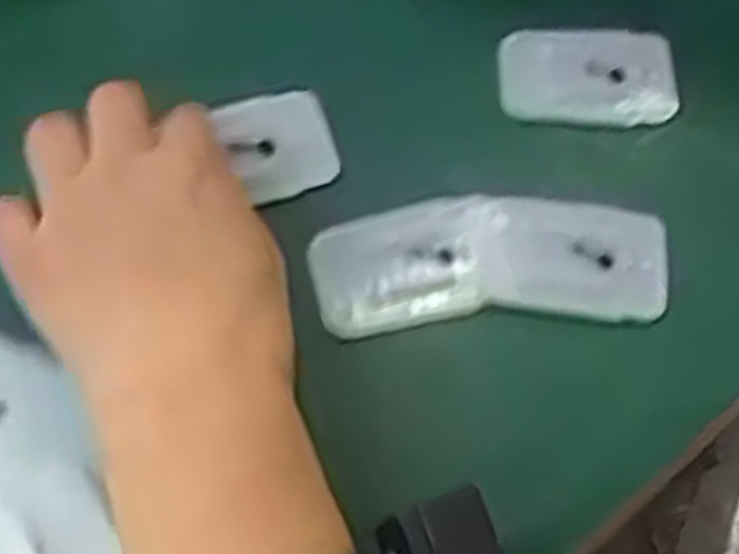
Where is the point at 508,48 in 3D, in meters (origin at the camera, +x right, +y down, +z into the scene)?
(0.058, -0.093, 0.449)

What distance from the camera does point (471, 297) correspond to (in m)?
0.394

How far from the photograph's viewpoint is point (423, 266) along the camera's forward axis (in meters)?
0.403

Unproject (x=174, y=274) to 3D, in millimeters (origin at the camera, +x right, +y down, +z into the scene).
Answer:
(-51, -1, 320)

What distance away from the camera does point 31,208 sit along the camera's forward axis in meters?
0.364

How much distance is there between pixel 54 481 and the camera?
361 millimetres

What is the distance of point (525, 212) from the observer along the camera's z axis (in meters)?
0.405

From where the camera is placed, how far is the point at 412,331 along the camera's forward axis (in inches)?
15.52

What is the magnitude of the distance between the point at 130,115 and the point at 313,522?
0.153 meters

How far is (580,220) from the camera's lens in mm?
404

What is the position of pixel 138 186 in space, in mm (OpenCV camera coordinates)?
(-65, -27, 346)

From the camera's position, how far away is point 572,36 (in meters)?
0.452

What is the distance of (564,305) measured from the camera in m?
0.391

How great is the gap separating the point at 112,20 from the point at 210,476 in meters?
0.257
